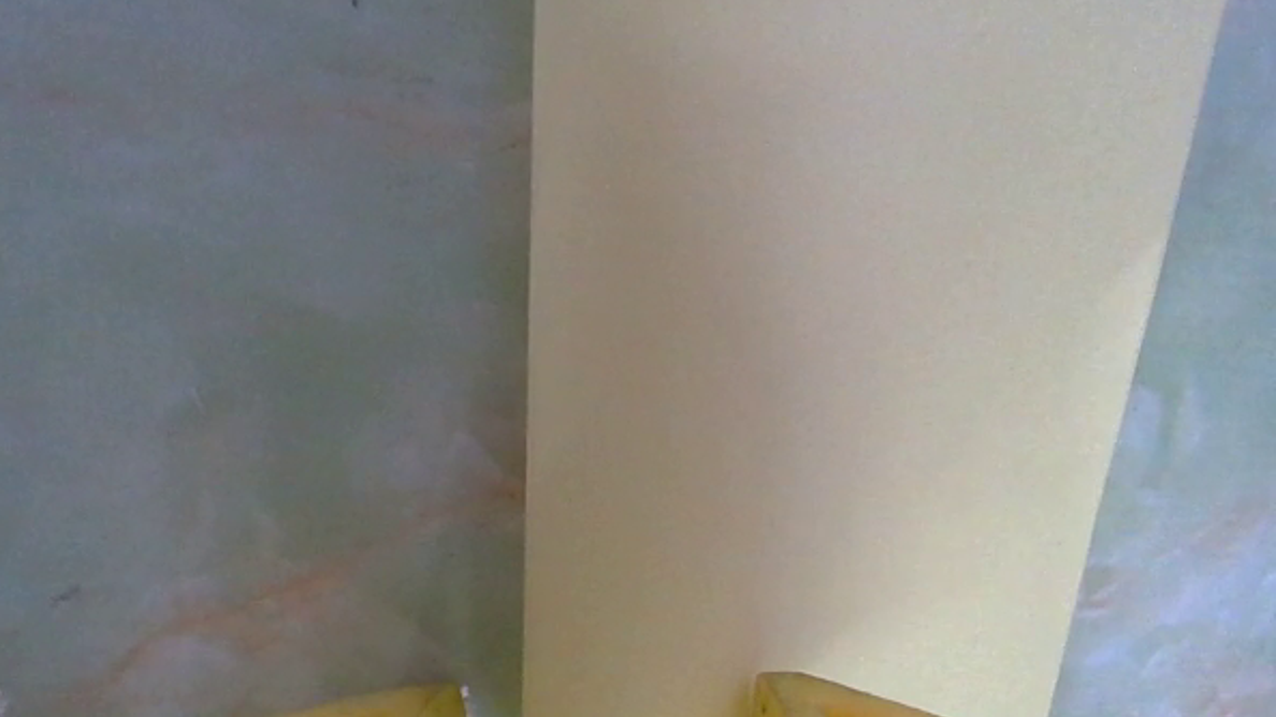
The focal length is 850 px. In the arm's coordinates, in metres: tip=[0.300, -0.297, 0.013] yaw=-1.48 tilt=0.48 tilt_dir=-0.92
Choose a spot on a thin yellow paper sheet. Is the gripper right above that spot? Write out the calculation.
Thin yellow paper sheet: at (862, 132)
Spot straight below the gripper: (593, 655)
Offset right in the picture ≈ 0.029 m
Offset up in the picture ≈ 0.058 m
Picture right, in the arm's axes = (cos(yaw), sin(yaw)) = (cos(-1.48), sin(-1.48)) = (0.091, -0.996)
Picture up, in the arm's axes = (-sin(yaw), cos(yaw)) = (0.996, 0.091)
Move = offset right * picture right + offset up * picture up = 0.029 * (0.091, -0.996) + 0.058 * (0.996, 0.091) = (0.060, -0.024) m
New position = tip + move = (0.300, -0.297) + (0.060, -0.024) = (0.360, -0.321) m
Distance to move = sqrt(0.060^2 + (-0.024)^2) = 0.065 m
Lined up (within 0.02 m)? 0.065 >= 0.02, so no
